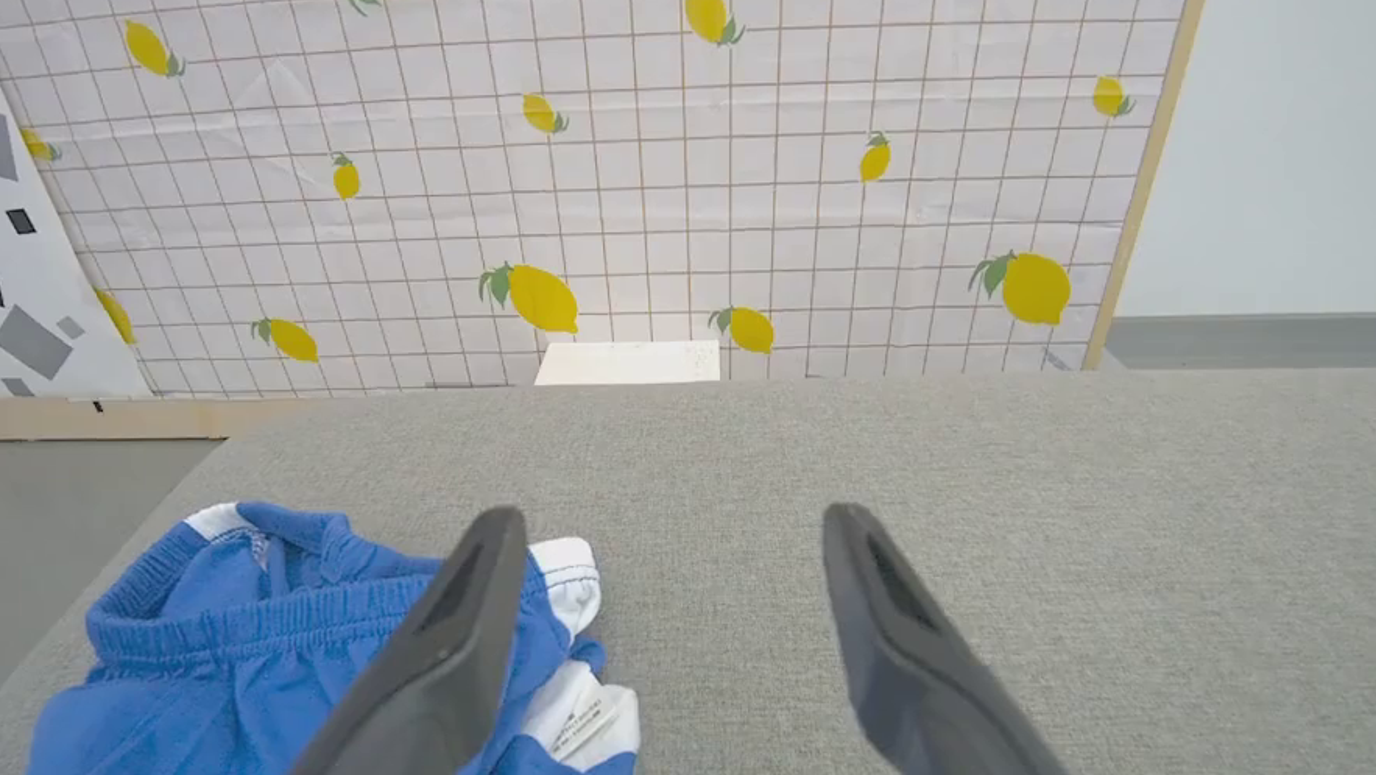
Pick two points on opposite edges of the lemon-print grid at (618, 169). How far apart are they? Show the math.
Real size: about 122.0 cm
Opposite edges: (44, 169), (1136, 169)
Size in pixels = 1136 - 44 = 1092 px
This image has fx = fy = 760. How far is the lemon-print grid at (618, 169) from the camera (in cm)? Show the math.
Depth = focal length * real size / size in pixels = 760 * 122.0 / 1092 = 84.9 cm
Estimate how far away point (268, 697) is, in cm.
20.8
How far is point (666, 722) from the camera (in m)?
0.249
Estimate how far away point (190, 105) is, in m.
0.806
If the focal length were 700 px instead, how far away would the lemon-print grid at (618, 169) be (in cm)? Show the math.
Depth = focal length * real size / size in pixels = 700 * 122.0 / 1092 = 78.2 cm
